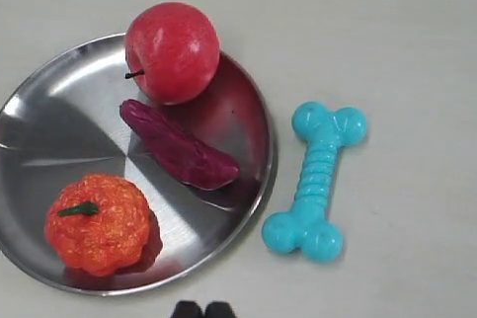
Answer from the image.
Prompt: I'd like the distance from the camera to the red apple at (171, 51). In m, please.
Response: Estimated at 0.390 metres.

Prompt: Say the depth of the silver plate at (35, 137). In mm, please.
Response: 450 millimetres, roughly.

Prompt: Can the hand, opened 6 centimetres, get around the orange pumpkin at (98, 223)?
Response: No.

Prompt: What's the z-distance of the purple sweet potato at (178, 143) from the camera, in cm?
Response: About 39.0 centimetres.

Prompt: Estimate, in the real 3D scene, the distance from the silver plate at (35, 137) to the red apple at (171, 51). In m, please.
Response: About 0.153 metres.

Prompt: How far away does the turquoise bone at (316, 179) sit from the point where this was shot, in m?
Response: Maybe 0.376 metres.

